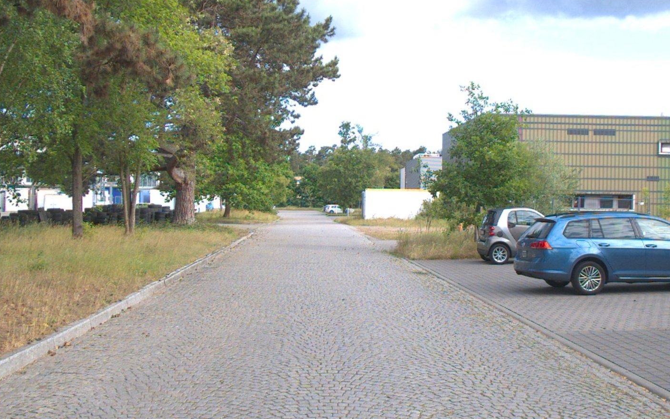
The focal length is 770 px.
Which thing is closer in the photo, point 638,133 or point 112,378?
point 112,378

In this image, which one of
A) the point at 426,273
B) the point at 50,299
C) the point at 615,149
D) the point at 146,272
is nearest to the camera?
the point at 50,299

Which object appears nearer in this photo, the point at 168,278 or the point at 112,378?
the point at 112,378

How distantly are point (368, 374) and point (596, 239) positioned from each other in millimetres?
8855

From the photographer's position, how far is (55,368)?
24.0 feet

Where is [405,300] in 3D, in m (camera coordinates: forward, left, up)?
(12.76, -1.17, -1.44)

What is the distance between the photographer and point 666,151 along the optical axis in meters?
78.2

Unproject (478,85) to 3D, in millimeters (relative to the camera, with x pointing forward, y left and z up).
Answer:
(26134, -4894, 4041)

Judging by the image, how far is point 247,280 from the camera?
15788 mm

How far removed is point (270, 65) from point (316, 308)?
64.9 feet

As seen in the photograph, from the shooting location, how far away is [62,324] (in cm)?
924

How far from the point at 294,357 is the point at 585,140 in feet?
247

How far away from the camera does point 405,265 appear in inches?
834

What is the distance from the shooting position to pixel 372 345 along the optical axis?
840 cm

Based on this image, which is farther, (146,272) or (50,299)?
(146,272)

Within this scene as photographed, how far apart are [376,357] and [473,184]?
60.2 feet

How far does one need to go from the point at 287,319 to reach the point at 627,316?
16.9 ft

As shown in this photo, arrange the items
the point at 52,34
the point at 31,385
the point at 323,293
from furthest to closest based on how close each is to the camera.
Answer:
the point at 52,34 > the point at 323,293 > the point at 31,385

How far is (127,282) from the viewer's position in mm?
12989

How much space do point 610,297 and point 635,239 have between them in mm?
1553

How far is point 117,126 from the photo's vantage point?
85.4 feet

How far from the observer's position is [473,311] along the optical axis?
11.8m

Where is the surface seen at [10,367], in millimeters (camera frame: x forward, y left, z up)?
(7162, 3029, -1406)
